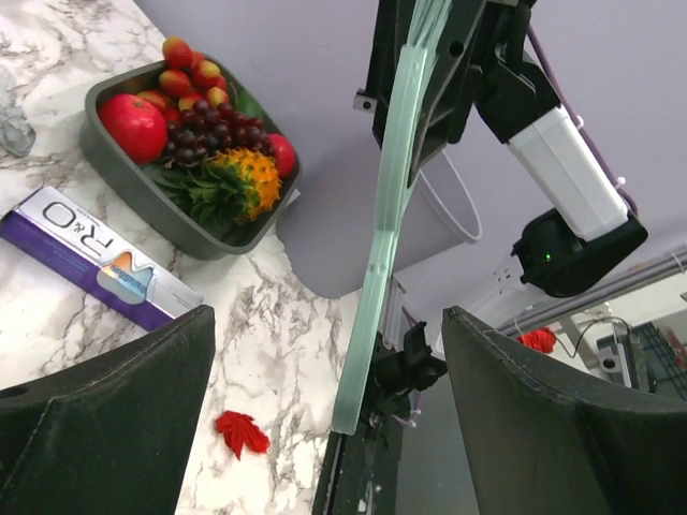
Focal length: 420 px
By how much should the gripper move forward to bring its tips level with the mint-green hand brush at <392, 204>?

Looks like 0.062 metres.

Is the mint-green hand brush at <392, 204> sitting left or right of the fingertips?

right

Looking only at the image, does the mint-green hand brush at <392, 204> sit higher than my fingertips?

Yes.

